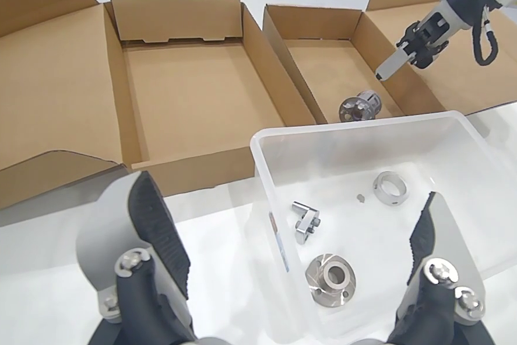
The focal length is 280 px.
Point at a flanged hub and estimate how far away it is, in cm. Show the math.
Location: (330, 278)
Edge pixels: (322, 254), (341, 306)
Span in pixels = √((341 - 322)² + (306 - 254)²) = 55 px
True span ≈ 5.7 cm
Distance from the camera = focal length × true span / span in pixels = 280 × 5.7 / 55 = 29.0 cm
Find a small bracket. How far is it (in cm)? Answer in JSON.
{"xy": [304, 222], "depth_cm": 33.3}
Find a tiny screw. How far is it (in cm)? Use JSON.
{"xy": [359, 198], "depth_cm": 38.2}
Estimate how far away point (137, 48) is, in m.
0.455
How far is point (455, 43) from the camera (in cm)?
50.9
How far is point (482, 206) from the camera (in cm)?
35.8
